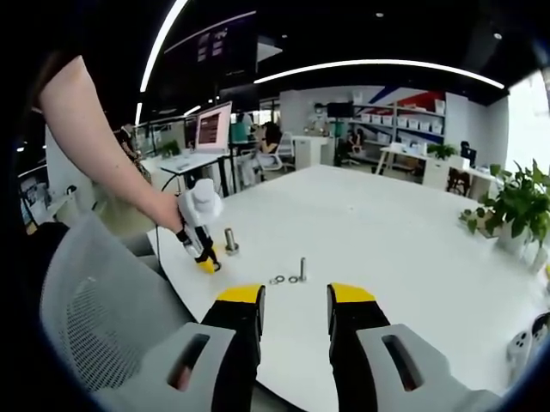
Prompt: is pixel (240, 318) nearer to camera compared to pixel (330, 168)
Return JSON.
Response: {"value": true}

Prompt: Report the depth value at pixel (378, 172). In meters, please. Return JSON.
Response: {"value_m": 2.93}

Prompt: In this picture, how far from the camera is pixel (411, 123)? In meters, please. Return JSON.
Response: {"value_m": 3.90}

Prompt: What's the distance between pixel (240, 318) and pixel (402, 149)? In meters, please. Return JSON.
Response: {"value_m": 3.37}

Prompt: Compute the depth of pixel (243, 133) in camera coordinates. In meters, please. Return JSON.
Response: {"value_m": 2.07}

